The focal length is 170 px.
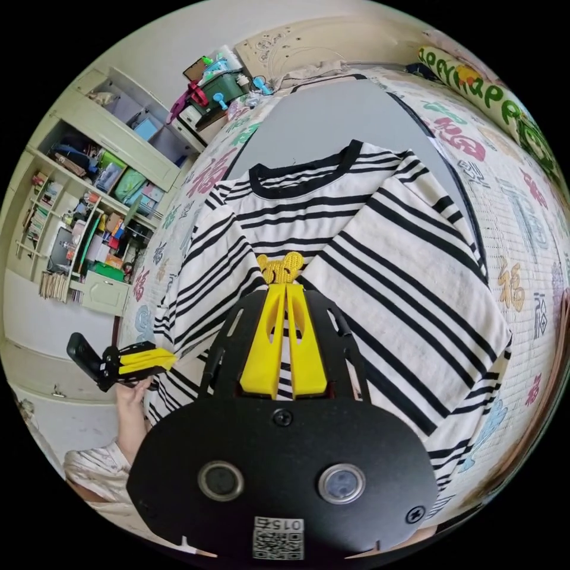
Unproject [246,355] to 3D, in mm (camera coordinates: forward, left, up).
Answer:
(70, 16, -30)

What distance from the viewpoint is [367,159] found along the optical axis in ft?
0.670

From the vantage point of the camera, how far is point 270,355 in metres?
0.072

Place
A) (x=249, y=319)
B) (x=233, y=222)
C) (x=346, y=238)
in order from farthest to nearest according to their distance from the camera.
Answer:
(x=233, y=222) → (x=346, y=238) → (x=249, y=319)

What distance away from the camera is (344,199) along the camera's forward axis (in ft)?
0.681

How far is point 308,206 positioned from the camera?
229mm

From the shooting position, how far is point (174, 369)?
283 millimetres

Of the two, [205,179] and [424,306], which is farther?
[205,179]

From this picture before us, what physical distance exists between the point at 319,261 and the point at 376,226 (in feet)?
0.273

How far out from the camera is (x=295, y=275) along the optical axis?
20.9 cm

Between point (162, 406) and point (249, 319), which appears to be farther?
point (162, 406)

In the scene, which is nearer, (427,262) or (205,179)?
(427,262)

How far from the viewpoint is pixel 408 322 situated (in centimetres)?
13.9

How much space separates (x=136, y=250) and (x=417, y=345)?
296.0 centimetres

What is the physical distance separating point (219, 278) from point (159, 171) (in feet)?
8.257

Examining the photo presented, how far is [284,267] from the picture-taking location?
0.705 ft

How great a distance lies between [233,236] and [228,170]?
0.940 ft

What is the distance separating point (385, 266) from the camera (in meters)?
0.163

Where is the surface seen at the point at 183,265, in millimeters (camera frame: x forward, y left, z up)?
(317, 207, 48)

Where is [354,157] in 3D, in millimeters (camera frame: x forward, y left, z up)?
(211, -117, 213)

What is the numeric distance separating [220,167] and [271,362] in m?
0.637

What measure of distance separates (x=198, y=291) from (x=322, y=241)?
231 mm

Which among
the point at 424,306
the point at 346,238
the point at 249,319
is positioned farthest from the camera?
the point at 346,238
